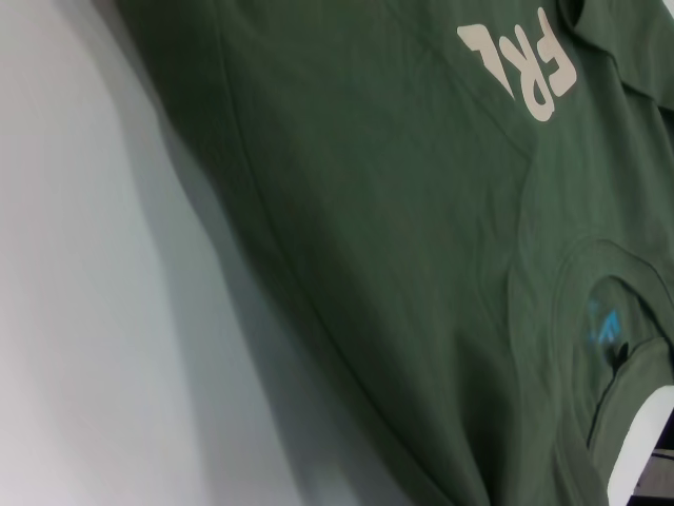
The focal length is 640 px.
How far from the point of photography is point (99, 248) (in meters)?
0.161

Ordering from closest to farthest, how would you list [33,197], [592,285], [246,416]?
[33,197] < [246,416] < [592,285]

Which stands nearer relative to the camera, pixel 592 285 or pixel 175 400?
pixel 175 400

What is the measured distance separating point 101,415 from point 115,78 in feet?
0.289

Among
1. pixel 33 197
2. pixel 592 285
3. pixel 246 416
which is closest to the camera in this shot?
pixel 33 197

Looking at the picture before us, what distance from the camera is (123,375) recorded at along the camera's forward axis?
0.521 feet

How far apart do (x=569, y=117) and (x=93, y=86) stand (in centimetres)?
27.6

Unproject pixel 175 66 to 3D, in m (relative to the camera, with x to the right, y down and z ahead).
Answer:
(-0.044, -0.054, 0.183)

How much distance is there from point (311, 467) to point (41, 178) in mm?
110

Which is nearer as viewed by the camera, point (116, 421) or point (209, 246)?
point (116, 421)

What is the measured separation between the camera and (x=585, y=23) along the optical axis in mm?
387

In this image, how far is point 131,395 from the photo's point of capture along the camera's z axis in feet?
0.522

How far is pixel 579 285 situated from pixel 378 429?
164 mm

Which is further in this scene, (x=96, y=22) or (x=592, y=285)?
(x=592, y=285)

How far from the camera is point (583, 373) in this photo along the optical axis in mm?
315

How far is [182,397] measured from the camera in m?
0.169

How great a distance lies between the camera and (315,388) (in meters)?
0.201

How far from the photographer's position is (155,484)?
0.521ft

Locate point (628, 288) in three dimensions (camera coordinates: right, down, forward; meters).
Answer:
(0.171, 0.018, 0.372)

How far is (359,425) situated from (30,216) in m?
0.118

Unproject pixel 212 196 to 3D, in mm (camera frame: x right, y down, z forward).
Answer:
(-34, -18, 188)

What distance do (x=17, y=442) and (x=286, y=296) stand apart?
0.085m

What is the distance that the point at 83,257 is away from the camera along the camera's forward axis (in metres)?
0.158
